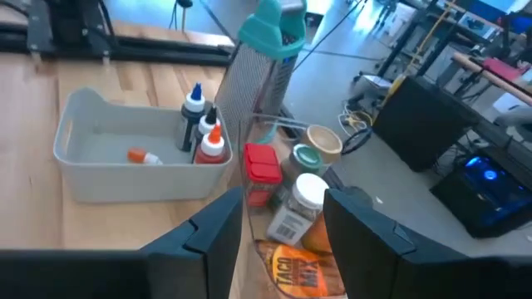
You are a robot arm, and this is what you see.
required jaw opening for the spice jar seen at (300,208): 43 millimetres
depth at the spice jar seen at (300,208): 319 millimetres
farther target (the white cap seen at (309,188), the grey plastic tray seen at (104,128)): The grey plastic tray
